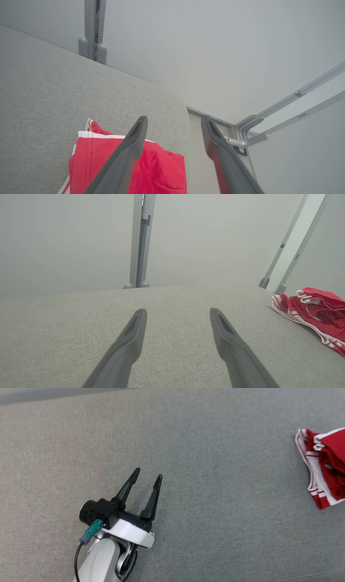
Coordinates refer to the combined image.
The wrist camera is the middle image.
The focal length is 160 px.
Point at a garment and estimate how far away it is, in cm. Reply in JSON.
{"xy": [327, 317], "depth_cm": 32.8}
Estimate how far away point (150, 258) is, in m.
0.646
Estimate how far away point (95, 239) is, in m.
0.500
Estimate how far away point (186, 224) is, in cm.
65.1
